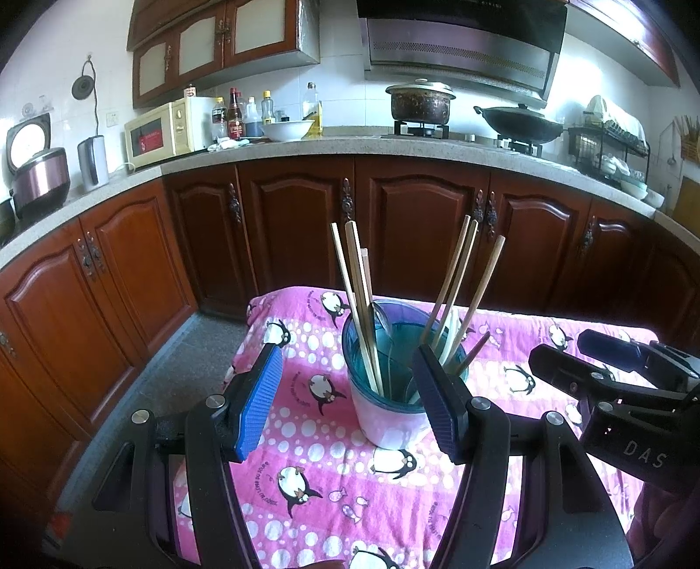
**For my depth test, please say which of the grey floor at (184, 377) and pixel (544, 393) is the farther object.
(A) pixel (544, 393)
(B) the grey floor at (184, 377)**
B

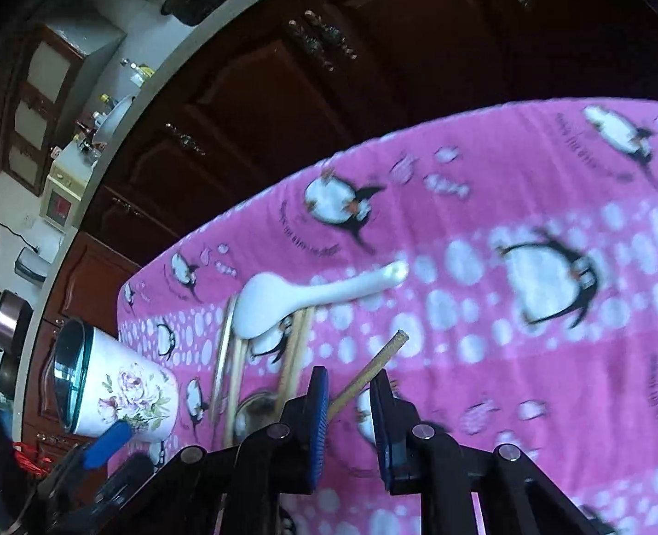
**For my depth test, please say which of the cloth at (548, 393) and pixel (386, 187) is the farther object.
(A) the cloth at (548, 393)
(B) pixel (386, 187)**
B

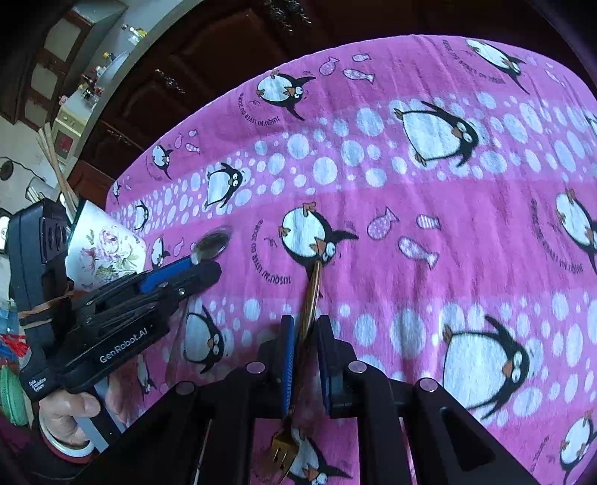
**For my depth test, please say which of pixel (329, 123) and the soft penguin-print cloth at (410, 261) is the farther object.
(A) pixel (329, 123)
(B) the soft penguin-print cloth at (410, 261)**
A

